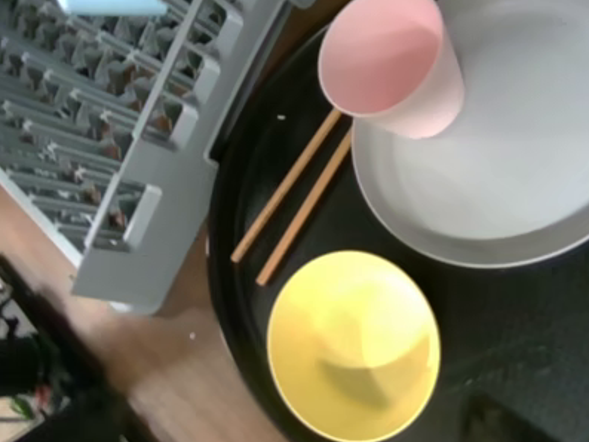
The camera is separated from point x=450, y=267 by 32.5 centimetres.
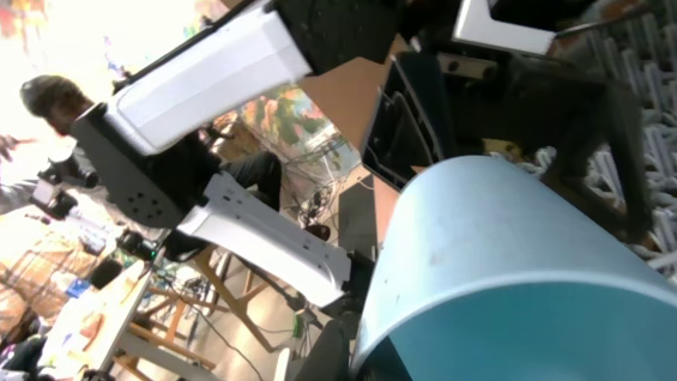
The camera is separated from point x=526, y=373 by 11.1 centimetres.
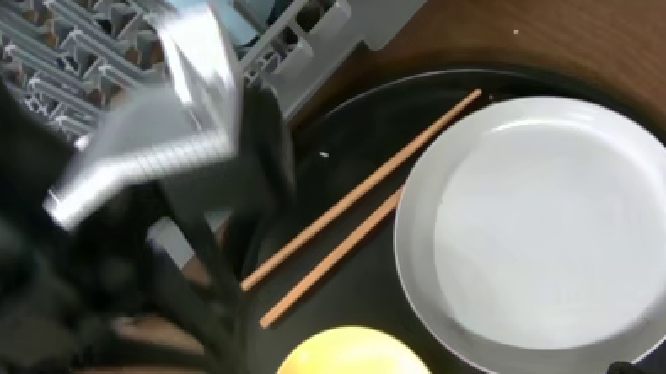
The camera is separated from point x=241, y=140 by 17.1 centimetres.
